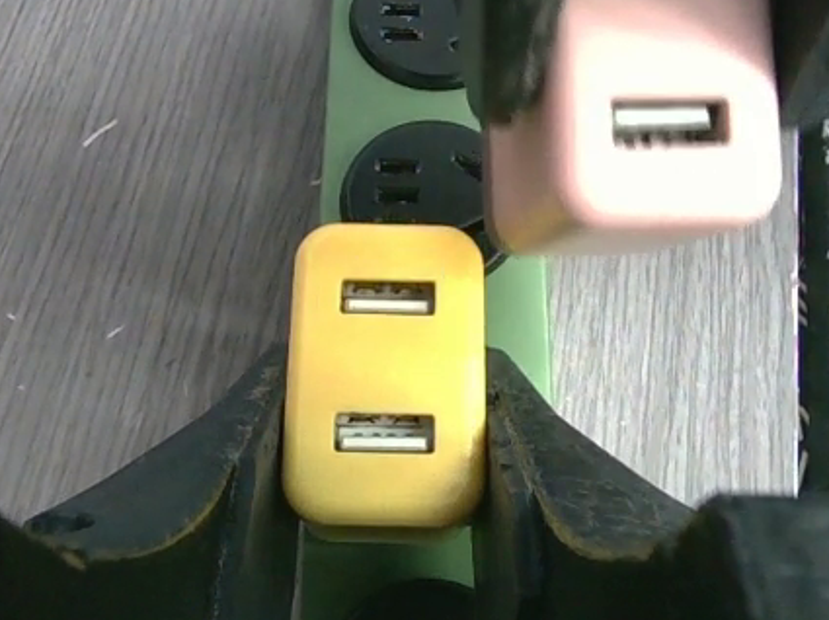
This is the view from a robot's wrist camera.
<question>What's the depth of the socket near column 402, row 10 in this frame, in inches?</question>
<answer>roughly 7.2 inches</answer>
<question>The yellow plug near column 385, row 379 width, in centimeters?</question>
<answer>roughly 2.5 centimeters</answer>
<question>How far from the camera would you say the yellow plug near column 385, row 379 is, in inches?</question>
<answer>roughly 4.2 inches</answer>
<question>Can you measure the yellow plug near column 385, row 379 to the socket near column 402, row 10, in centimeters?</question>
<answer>roughly 10.3 centimeters</answer>
